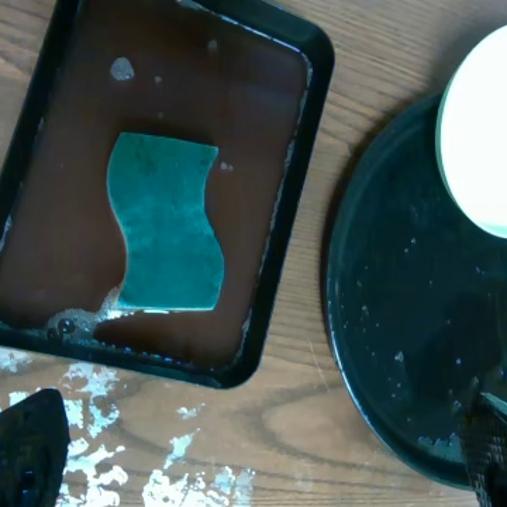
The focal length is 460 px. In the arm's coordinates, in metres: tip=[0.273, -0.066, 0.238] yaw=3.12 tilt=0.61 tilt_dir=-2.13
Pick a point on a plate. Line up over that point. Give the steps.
Plate: pixel (423, 275)
Where the gripper would land: (147, 319)
Error right in the picture ≈ 0.232 m
Error up in the picture ≈ 0.035 m
Picture right, in the arm's axes = (cos(yaw), sin(yaw)) = (cos(3.12), sin(3.12)) = (-1.000, 0.022)
Picture up, in the arm's axes = (-sin(yaw), cos(yaw)) = (-0.022, -1.000)
Move = error right × picture right + error up × picture up = 0.232 × (-1.000, 0.022) + 0.035 × (-0.022, -1.000) = (-0.233, -0.030) m
Goal = tip + move = (0.273, -0.066) + (-0.233, -0.030) = (0.040, -0.096) m
Length of the move = √((-0.233)² + (-0.030)²) = 0.235 m
Already lined up (within 0.02 m)? 0.235 ≥ 0.02, so no
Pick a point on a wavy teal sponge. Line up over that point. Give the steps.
Wavy teal sponge: pixel (159, 166)
Where the gripper would land: (147, 319)
Error right in the picture ≈ 0.004 m
Error up in the picture ≈ 0.105 m
Picture right, in the arm's axes = (cos(yaw), sin(yaw)) = (cos(3.12), sin(3.12)) = (-1.000, 0.022)
Picture up, in the arm's axes = (-sin(yaw), cos(yaw)) = (-0.022, -1.000)
Move = error right × picture right + error up × picture up = 0.004 × (-1.000, 0.022) + 0.105 × (-0.022, -1.000) = (-0.006, -0.105) m
Goal = tip + move = (0.273, -0.066) + (-0.006, -0.105) = (0.267, -0.171) m
Length of the move = √((-0.006)² + (-0.105)²) = 0.105 m
Already lined up (within 0.02 m)? 0.105 ≥ 0.02, so no
